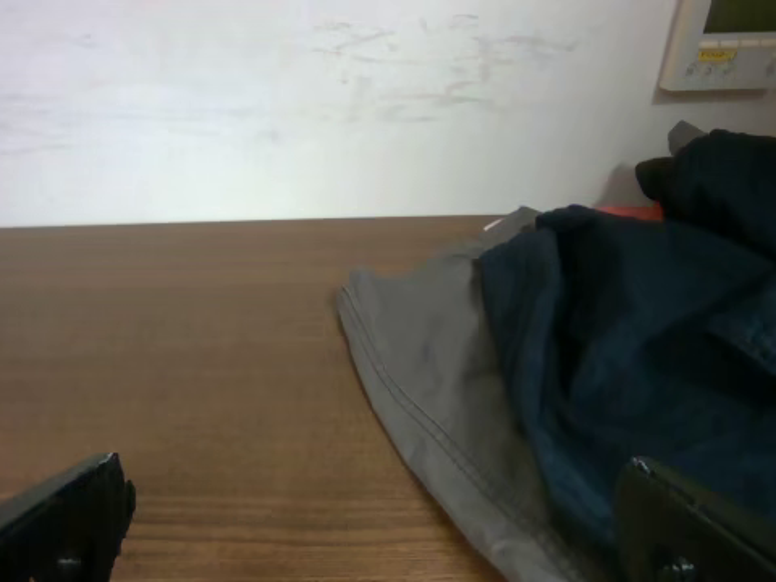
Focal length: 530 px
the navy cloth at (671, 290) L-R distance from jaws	Right: 8.2 in.
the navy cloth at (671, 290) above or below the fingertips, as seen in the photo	Above.
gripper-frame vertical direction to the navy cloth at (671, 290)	Down.
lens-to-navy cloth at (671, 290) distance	14.4 in.
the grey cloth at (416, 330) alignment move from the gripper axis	Right: 1.3 in, down: 5.0 in.
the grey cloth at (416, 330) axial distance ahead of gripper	11.4 in.
